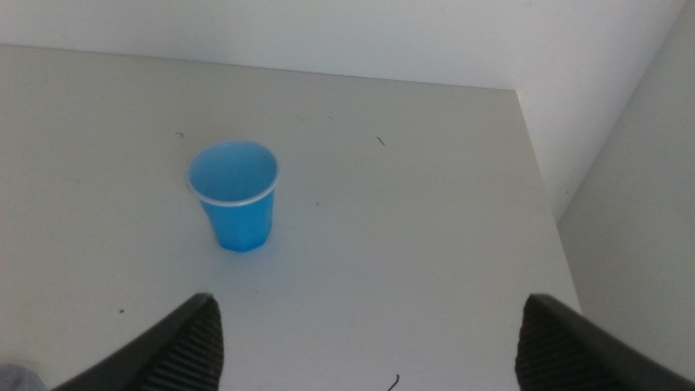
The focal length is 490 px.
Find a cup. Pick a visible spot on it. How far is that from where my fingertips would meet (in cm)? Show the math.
Where the fingertips would meet: at (375, 325), depth: about 11.9 cm
Cup: at (232, 169), depth: about 40.9 cm
Ahead = object depth - fingertip depth = 40.9 - 11.9 = 29.0 cm
Right of the fingertips: about -10.2 cm
Down from the fingertips: about -5.2 cm
Straight-line distance = sqrt(ahead^2 + right^2 + down^2) = sqrt(29.0^2 + (-10.2)^2 + (-5.2)^2) = 31.2 cm
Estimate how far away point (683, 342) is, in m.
0.509
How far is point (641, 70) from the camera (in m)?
0.598
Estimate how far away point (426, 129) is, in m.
0.563
